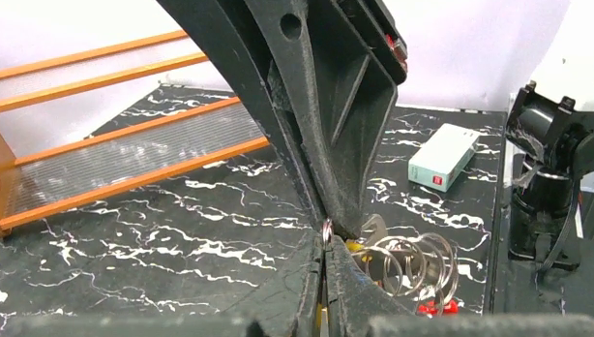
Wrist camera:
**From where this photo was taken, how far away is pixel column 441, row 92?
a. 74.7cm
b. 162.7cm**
a

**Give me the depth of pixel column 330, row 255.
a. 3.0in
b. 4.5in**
b

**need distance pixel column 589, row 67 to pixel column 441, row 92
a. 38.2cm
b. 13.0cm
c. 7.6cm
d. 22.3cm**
a

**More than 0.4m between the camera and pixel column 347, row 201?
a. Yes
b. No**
b

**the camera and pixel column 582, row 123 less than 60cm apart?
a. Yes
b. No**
a

